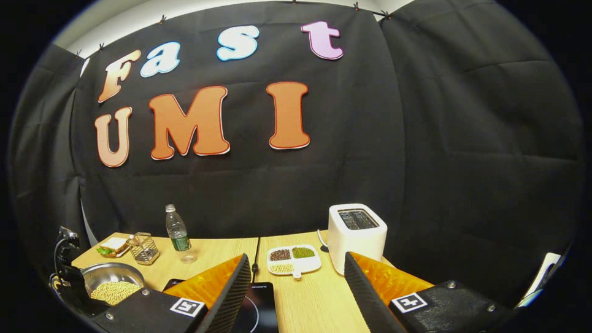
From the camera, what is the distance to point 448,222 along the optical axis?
62.6 centimetres

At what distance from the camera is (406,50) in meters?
0.737

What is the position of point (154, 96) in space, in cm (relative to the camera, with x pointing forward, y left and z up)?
(67.9, 64.4, 36.9)

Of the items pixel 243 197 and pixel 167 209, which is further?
pixel 243 197

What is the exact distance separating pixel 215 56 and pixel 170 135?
446 millimetres

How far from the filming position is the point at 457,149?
0.607m

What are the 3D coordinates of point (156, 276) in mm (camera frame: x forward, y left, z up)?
(406, 440, -389)

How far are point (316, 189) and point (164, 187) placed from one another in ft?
2.207

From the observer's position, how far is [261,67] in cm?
74.6

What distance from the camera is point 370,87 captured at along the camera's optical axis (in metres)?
0.821

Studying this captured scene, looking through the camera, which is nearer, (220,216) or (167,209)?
(167,209)

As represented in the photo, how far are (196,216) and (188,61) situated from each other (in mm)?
810

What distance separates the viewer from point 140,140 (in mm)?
684

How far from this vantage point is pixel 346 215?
49.4 centimetres

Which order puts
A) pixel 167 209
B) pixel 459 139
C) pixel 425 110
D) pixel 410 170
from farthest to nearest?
pixel 410 170
pixel 425 110
pixel 459 139
pixel 167 209

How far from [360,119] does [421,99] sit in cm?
33.7

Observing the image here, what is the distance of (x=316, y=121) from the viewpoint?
31.49 inches

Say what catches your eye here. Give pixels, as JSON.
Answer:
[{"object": "table", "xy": [323, 325]}]
